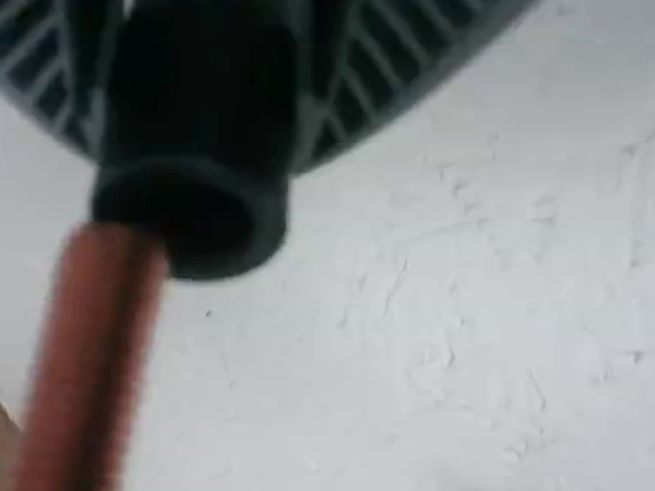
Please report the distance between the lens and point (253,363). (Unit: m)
In camera coordinates, point (253,363) has a depth of 0.236m.
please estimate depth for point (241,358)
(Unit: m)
Seen from the camera, point (241,358) lies at a depth of 0.236m.
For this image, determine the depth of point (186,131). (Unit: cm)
In camera coordinates, point (186,131) has a depth of 7.0cm.
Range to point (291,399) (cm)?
Along the camera's viewing axis, point (291,399) is 23.7cm out.
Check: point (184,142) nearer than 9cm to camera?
yep
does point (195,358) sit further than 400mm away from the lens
nope
